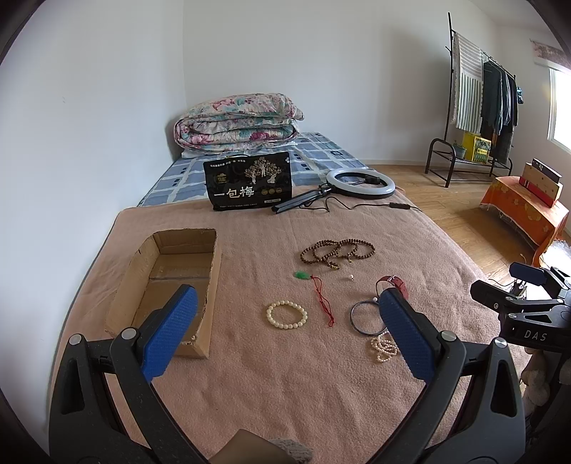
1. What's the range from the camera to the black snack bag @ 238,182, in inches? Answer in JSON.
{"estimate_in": 22.9}
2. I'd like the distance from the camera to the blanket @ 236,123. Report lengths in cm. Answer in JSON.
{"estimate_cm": 111.5}
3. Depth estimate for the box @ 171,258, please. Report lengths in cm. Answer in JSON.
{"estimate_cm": 43.9}
